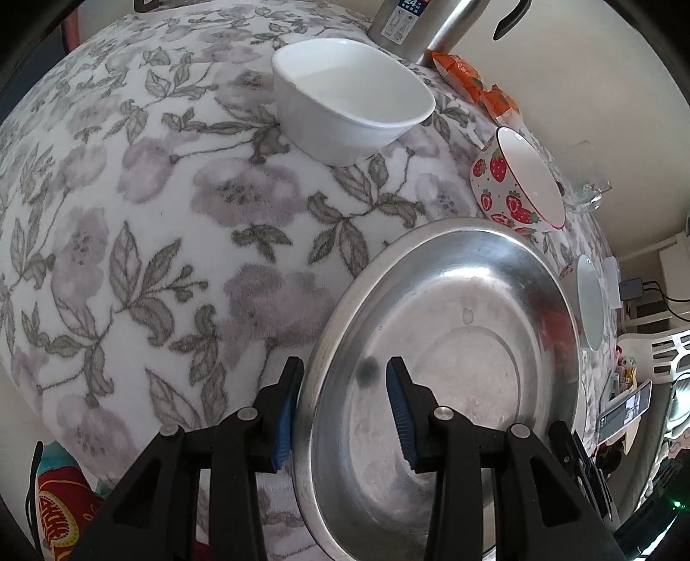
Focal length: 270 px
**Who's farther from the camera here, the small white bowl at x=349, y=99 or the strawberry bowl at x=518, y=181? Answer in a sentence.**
The small white bowl is the farther one.

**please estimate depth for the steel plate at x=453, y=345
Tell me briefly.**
Roughly 6.0 inches from the viewpoint.

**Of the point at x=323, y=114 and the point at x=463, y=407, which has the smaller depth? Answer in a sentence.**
Pretty sure it's the point at x=323, y=114.

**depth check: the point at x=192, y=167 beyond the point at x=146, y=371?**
yes

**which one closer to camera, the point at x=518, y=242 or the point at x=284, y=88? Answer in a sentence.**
It's the point at x=284, y=88.

